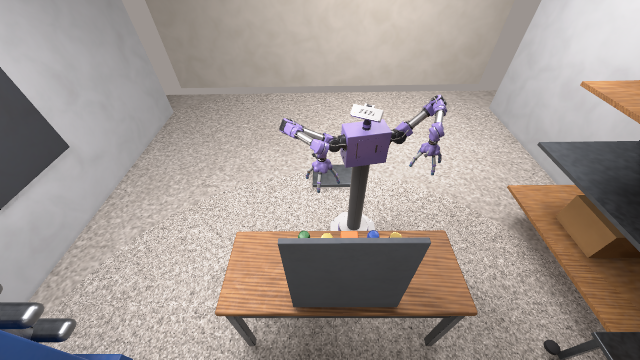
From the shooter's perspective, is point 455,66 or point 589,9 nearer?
point 589,9

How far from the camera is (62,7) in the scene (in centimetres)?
283.9

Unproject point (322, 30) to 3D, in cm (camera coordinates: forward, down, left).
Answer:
(483.7, -278.0, -4.7)

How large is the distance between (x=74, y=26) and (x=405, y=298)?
4.385 meters

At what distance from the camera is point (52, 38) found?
273.1 cm

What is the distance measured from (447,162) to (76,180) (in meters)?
4.727

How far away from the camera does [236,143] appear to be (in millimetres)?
4202

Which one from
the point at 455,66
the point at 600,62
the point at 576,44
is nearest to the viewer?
the point at 600,62

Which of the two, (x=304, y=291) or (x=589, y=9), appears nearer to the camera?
(x=304, y=291)

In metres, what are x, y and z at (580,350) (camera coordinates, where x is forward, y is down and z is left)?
(1.915, 1.256, -1.919)

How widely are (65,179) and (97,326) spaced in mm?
1632

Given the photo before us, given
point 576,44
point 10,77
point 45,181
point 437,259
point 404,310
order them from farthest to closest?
point 576,44 → point 45,181 → point 10,77 → point 437,259 → point 404,310

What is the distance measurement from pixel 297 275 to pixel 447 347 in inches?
67.95

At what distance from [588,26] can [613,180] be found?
2118mm

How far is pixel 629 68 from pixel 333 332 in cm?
388.3

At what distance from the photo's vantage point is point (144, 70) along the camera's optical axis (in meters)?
4.135

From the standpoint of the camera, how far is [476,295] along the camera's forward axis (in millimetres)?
2454

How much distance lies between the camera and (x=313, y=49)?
5.073 m

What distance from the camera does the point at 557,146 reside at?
8.031 ft

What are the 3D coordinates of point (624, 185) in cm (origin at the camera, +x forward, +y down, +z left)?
(208.4, 4.4, -244.0)

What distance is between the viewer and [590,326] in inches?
88.73

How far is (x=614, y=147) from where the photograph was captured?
2.423 m

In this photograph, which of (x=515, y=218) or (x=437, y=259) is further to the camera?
(x=515, y=218)
